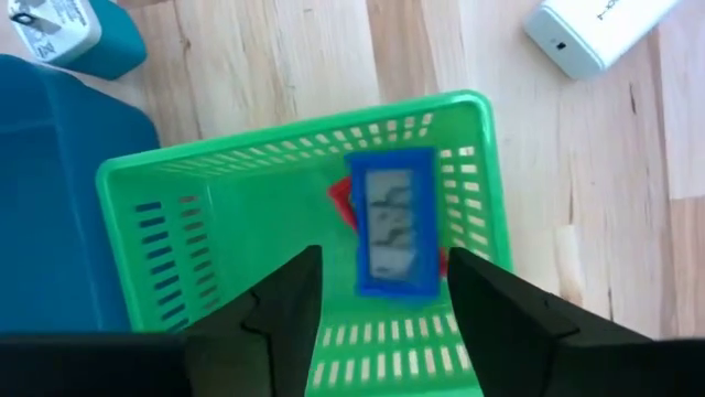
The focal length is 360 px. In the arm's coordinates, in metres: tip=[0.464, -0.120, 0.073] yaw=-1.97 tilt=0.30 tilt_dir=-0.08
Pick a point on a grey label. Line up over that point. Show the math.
Grey label: pixel (391, 225)
Spot straight below the gripper: (388, 235)
Gap right in the image ≈ 0.002 m
Gap up in the image ≈ 0.004 m
Image right, in the arm's axes = (cos(yaw), sin(yaw)) = (cos(-1.97), sin(-1.97)) = (-0.389, -0.921)
Image up, in the arm's axes = (-sin(yaw), cos(yaw)) = (0.921, -0.389)
Move = gap right * image right + gap up * image up = 0.002 * (-0.389, -0.921) + 0.004 * (0.921, -0.389) = (0.003, -0.003) m
Goal = tip + move = (0.464, -0.120) + (0.003, -0.003) = (0.467, -0.123) m
Distance to move = sqrt(0.003^2 + (-0.003)^2) = 0.004 m
Lined up to begin with (within 0.02 m)? 0.004 < 0.02, so yes
